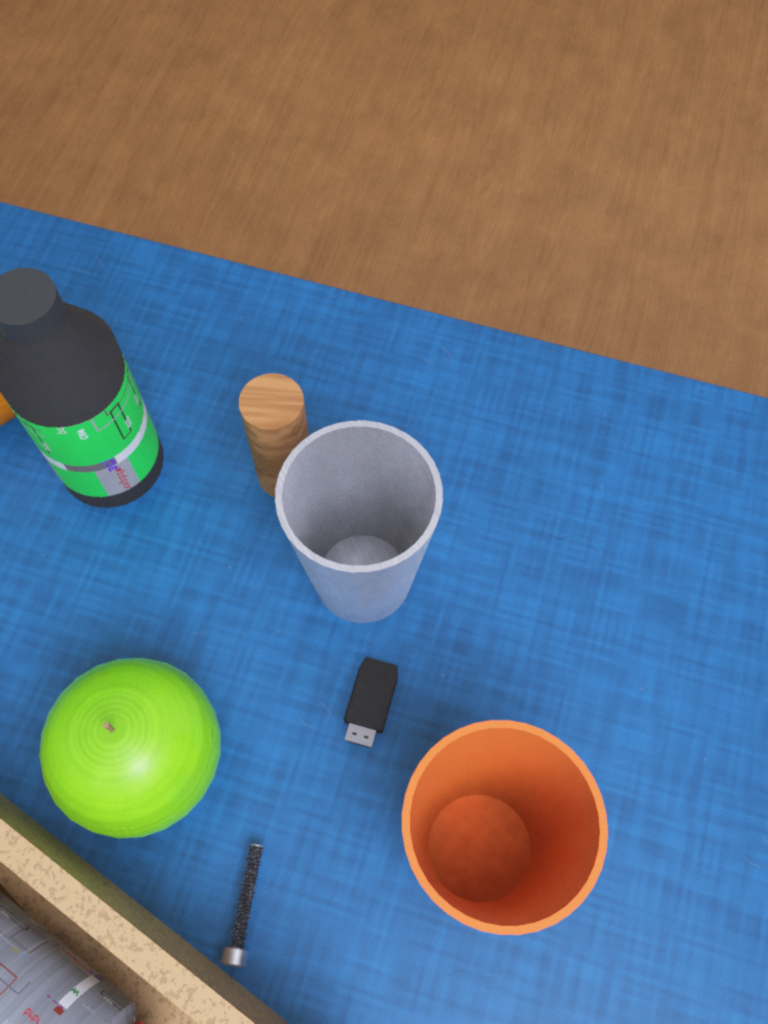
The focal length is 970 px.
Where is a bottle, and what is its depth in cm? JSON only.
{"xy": [75, 393], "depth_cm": 44.5}
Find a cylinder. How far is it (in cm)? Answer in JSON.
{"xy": [272, 424], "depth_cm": 47.5}
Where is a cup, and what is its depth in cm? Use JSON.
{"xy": [359, 514], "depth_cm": 51.5}
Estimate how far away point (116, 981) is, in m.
0.445
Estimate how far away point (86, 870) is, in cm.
44.1
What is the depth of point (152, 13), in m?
1.587
